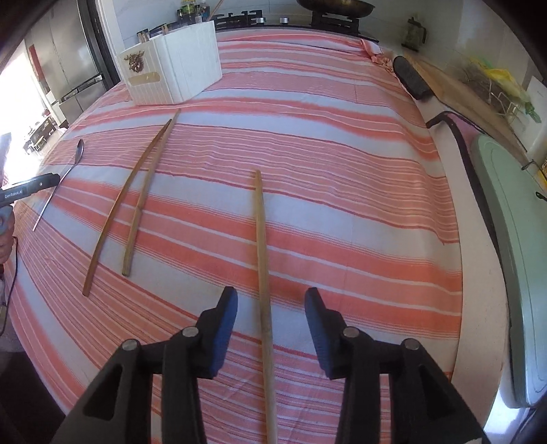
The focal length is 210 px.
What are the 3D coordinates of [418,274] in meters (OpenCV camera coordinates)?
(0.108, 0.028, 0.122)

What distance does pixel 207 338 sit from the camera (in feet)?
0.244

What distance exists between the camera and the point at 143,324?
122mm

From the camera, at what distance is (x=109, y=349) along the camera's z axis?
0.362ft

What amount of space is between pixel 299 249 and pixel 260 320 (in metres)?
0.055

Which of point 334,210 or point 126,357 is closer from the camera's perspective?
point 126,357

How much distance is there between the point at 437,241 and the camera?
131mm

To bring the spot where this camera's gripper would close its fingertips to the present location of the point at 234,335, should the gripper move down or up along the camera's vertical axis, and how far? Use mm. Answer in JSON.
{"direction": "down", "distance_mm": 26}

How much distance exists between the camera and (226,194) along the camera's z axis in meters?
0.169

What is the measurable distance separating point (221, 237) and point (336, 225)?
0.085m

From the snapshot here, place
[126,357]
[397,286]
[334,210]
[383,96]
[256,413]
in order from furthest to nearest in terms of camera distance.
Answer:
[383,96] → [334,210] → [397,286] → [256,413] → [126,357]

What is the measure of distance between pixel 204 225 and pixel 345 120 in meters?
0.198

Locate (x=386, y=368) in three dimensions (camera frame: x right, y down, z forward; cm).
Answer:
(4.6, 5.2, 6.1)

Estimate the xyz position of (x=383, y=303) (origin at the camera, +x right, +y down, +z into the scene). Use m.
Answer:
(0.076, 0.045, 0.122)

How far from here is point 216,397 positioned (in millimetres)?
100

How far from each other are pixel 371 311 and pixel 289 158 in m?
0.146

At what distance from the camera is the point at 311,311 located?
3.97 inches

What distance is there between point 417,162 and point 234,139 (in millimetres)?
194

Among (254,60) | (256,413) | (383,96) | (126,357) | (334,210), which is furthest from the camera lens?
(254,60)

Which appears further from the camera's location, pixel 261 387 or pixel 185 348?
pixel 261 387

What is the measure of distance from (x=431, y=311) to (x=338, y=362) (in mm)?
97

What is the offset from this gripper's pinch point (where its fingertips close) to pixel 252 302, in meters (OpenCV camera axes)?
(-0.012, 0.006, 0.001)

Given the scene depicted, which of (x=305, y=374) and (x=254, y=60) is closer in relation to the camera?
(x=305, y=374)

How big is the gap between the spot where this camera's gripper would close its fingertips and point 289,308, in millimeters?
14

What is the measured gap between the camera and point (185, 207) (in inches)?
6.51

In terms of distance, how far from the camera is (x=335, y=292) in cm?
12.9

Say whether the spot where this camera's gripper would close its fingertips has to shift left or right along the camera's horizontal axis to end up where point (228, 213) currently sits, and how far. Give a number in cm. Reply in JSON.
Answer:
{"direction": "left", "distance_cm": 3.3}
